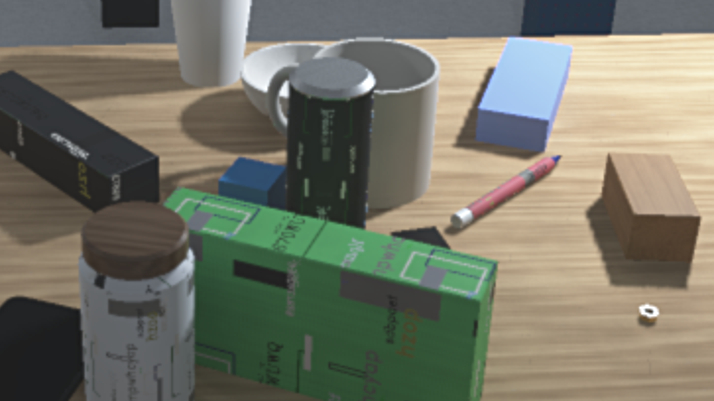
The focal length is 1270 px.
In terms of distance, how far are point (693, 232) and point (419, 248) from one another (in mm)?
244

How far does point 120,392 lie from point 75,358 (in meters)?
0.076

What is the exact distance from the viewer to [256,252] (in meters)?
0.692

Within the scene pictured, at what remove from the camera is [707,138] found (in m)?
1.021

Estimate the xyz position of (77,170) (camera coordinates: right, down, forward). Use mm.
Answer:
(-194, -21, 874)

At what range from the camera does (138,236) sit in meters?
0.642

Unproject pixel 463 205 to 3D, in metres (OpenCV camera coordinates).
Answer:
(0.074, 0.003, 0.917)

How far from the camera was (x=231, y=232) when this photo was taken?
0.700 metres

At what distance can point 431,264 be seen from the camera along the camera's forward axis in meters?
0.686

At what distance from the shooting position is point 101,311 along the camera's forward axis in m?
0.644

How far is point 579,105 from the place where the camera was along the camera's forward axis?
1060 mm

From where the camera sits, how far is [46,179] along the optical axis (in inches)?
35.85

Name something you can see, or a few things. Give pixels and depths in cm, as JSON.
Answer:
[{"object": "jar", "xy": [138, 319], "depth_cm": 64.3}, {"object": "can", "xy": [329, 140], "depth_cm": 77.9}, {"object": "box", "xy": [339, 311], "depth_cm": 69.3}]

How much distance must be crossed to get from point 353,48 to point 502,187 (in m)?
0.147
